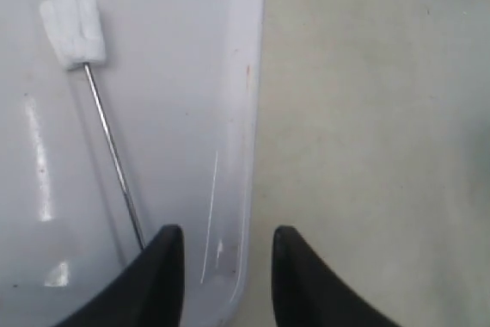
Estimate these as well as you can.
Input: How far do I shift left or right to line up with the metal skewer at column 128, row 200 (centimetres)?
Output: 4.2 centimetres left
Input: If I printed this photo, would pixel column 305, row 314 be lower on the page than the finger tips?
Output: yes
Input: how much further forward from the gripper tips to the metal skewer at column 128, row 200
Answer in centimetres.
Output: approximately 5.7 centimetres
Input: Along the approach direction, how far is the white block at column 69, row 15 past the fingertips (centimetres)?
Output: approximately 7.6 centimetres
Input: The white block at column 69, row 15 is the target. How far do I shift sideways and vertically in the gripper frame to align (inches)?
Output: 2.5 inches left / 2.4 inches up
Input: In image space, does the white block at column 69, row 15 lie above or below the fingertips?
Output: above
